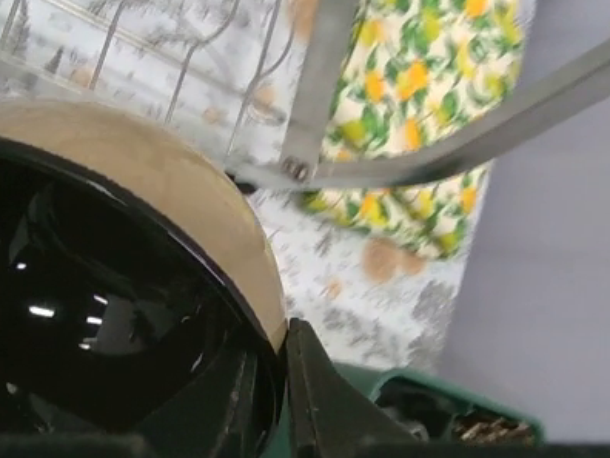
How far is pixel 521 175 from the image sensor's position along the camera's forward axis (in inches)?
22.83

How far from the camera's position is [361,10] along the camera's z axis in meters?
0.406

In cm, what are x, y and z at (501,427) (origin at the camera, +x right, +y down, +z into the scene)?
(14.8, 15.0, 45.4)

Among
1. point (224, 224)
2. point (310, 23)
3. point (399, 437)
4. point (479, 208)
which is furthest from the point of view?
point (479, 208)

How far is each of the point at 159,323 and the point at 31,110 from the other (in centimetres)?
8.4

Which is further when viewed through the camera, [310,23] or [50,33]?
[310,23]

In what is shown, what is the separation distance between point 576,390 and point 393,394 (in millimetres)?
188

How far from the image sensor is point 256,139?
0.376 metres

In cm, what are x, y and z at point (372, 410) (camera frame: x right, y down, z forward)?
(1.0, 2.7, 8.8)

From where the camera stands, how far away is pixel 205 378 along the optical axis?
0.101 metres

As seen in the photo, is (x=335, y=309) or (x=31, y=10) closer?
(x=31, y=10)

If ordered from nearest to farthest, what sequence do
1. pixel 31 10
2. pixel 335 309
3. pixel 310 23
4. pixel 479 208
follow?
pixel 31 10 → pixel 310 23 → pixel 335 309 → pixel 479 208

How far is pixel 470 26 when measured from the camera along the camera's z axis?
0.482 m

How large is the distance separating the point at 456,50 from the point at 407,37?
0.055 metres

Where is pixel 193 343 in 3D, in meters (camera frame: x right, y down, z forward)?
(-0.033, 0.034, 0.177)

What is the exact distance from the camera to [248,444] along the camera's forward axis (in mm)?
82

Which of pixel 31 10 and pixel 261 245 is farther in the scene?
pixel 31 10

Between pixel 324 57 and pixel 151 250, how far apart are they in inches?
7.29

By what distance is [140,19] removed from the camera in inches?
12.56

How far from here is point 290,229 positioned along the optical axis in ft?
1.312

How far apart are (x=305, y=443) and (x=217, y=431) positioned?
1.2cm

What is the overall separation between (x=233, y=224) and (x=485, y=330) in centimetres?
46.9

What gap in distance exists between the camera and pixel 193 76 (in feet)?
1.124
